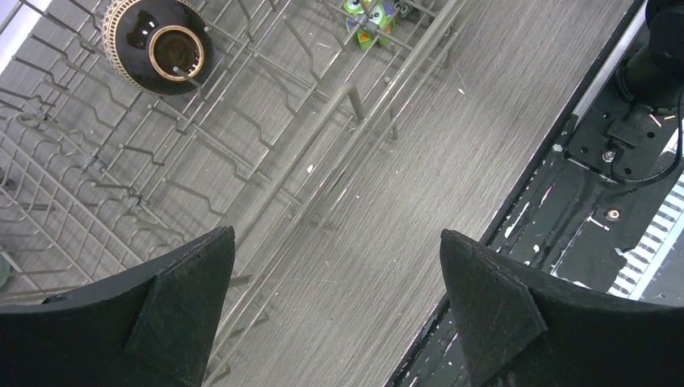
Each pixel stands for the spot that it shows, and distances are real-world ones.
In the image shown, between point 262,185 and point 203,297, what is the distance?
295 millimetres

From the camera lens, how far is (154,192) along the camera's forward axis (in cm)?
43.2

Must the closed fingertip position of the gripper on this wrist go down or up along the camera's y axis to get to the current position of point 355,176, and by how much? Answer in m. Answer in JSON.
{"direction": "up", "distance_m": 0.039}

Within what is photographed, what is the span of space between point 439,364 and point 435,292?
68 millimetres

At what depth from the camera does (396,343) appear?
1.131 ft

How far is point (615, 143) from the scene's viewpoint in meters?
0.323

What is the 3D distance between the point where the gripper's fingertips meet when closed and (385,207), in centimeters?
22.5

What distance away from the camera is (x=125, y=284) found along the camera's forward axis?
0.085 metres

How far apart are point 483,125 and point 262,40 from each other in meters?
0.283

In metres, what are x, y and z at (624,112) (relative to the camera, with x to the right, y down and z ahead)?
(0.269, -0.079, 0.328)

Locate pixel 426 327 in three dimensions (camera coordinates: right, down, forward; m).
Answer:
(0.083, 0.130, 0.342)

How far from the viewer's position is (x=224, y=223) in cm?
40.5

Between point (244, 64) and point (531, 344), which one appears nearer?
point (531, 344)

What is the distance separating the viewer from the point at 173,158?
1.423 feet

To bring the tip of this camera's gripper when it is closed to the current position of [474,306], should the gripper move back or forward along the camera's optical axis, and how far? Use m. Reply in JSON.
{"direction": "back", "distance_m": 0.039}

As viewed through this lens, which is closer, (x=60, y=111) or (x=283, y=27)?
(x=283, y=27)

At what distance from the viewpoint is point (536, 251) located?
0.330 meters

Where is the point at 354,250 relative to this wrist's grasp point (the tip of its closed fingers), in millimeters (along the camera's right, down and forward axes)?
(16, 40, 219)

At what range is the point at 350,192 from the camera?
14.96 inches

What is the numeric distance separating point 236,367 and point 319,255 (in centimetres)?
15.0

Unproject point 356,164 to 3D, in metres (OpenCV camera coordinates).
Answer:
(0.017, -0.035, 0.384)

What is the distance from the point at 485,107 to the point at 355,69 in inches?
5.94

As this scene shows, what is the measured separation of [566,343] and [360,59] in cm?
38.3

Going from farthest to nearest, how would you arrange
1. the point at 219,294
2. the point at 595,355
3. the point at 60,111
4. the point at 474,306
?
the point at 60,111
the point at 219,294
the point at 474,306
the point at 595,355

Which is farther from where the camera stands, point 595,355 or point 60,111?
point 60,111

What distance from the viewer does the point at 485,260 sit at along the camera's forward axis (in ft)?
0.343

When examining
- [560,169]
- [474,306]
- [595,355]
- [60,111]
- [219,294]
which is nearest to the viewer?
[595,355]
